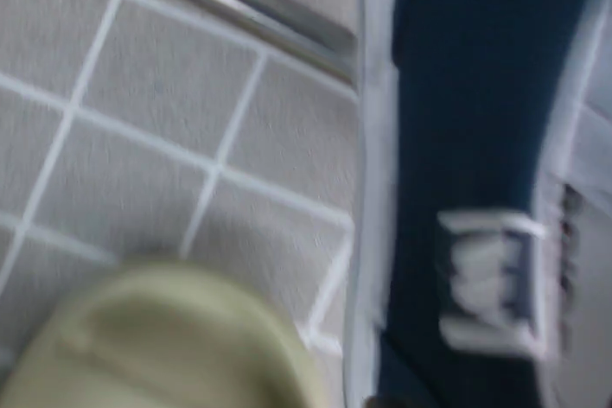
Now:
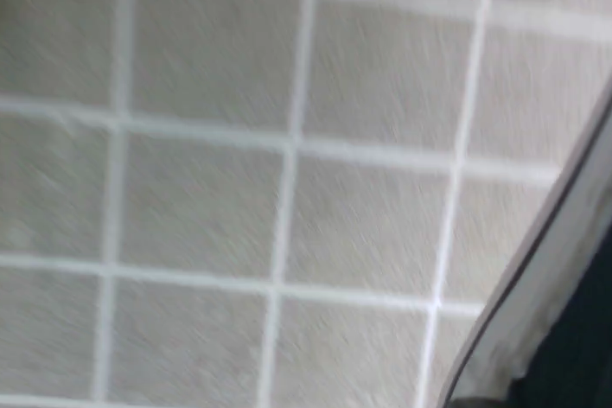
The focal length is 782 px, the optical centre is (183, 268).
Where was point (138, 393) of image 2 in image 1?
out of view
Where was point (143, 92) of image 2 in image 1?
out of view
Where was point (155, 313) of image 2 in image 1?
out of view
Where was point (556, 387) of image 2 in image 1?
on the gripper
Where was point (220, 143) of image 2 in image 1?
out of view
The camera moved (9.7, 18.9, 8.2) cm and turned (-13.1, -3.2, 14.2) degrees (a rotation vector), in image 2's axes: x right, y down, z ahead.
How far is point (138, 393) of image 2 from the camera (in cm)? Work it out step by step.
In image 1: out of view, so can't triangulate
Depth ≈ 22.6 cm
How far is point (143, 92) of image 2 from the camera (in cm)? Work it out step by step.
In image 1: out of view, so can't triangulate
Depth ≈ 20.5 cm
